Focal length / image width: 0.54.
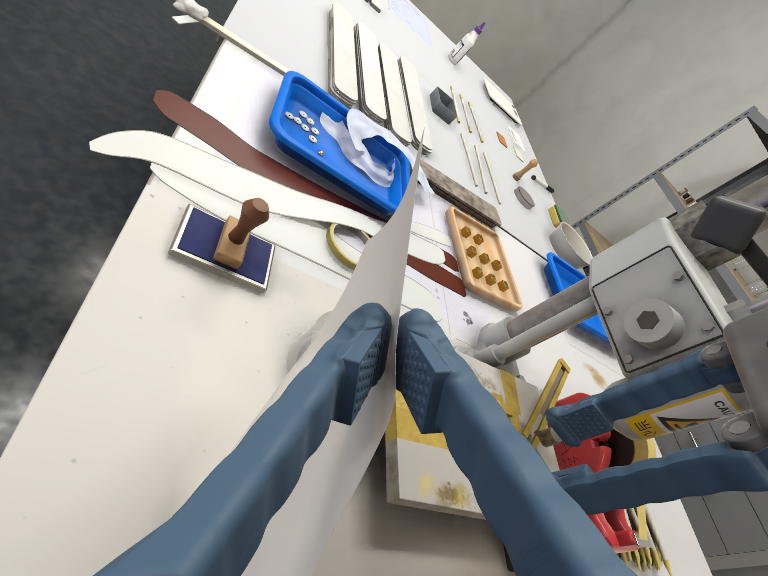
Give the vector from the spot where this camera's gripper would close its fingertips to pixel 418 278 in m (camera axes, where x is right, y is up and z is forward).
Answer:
(0.056, 0.038, 0.550)

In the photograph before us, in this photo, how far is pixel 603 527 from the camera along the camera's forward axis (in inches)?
23.15

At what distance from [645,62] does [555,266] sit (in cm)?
326.5

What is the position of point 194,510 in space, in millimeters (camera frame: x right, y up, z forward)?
(-35, -41, 79)

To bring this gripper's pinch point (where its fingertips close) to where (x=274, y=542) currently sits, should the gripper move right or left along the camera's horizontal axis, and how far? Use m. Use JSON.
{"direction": "left", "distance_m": 0.046}

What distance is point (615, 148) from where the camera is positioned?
3.253m

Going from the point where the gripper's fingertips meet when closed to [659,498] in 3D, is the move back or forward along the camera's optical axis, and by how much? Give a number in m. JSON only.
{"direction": "forward", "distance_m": 0.057}

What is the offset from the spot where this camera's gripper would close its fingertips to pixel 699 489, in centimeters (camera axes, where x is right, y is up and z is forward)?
(16.0, -8.2, 4.4)

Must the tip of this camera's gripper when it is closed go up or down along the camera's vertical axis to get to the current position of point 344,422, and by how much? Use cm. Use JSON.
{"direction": "down", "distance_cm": 2.3}

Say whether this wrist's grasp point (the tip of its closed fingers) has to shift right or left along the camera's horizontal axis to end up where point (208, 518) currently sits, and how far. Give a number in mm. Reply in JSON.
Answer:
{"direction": "left", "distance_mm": 35}

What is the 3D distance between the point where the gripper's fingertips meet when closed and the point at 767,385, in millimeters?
186

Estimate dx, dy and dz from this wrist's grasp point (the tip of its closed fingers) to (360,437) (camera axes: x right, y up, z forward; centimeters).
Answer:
(-1.2, -3.7, -1.0)

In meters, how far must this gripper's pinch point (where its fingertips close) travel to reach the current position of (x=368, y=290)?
0.107

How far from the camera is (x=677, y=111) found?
295.7 cm

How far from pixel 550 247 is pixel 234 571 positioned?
1.326 m

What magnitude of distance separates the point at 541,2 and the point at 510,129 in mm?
2883

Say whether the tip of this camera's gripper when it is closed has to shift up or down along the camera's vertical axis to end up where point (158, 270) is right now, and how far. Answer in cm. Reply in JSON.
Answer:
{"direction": "up", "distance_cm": 3.9}

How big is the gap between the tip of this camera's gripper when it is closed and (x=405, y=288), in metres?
0.509

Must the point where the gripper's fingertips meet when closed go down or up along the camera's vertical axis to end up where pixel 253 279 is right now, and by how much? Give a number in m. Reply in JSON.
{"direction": "up", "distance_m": 0.031}

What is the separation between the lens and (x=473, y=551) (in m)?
0.499
